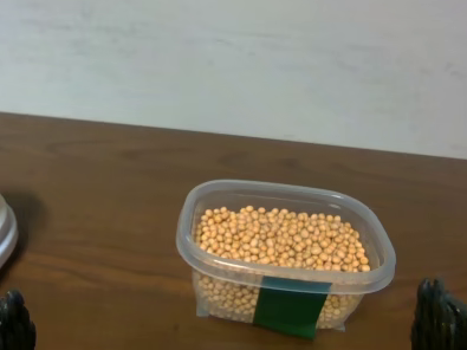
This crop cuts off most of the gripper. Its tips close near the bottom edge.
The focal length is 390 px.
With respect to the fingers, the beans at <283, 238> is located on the right.
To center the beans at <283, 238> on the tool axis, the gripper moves 5.4 centimetres right and 9.0 centimetres down.
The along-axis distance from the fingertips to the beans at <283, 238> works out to 19.4 centimetres.
